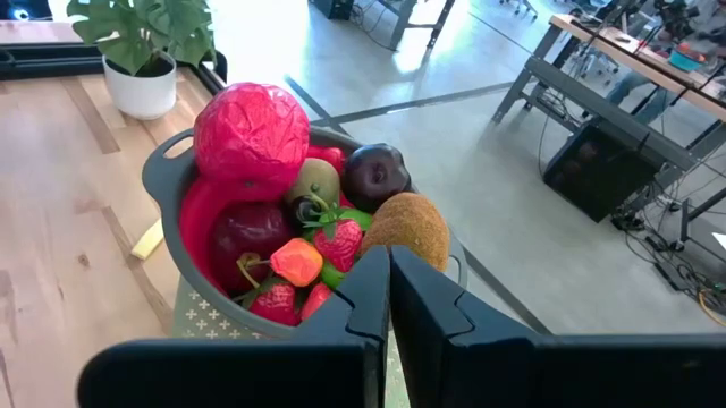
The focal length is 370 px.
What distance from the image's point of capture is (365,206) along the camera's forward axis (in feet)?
0.950

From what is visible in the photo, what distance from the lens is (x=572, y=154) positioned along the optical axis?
2.398 metres

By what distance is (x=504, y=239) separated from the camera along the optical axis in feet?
6.655

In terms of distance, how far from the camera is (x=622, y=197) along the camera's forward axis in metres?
2.262

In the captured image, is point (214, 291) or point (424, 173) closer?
point (214, 291)

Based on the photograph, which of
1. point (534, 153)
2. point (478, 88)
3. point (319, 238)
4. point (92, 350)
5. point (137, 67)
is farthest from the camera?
point (478, 88)

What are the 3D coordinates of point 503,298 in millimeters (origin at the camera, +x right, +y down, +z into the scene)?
(667, 457, 1733)

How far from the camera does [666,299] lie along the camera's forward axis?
2085 mm

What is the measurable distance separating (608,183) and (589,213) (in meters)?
0.240

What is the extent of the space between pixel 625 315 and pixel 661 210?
4.342 ft

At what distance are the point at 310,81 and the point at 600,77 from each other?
115.61 inches

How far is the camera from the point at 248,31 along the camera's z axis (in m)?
2.862

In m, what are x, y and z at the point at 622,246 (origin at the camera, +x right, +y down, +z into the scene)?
(1.655, 0.286, 2.324)

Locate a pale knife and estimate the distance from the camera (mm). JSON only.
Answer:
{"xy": [145, 240], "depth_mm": 436}

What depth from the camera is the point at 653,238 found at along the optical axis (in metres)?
2.470

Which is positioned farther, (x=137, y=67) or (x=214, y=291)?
(x=137, y=67)

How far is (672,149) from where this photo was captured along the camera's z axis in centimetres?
213.5

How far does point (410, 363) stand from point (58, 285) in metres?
0.446
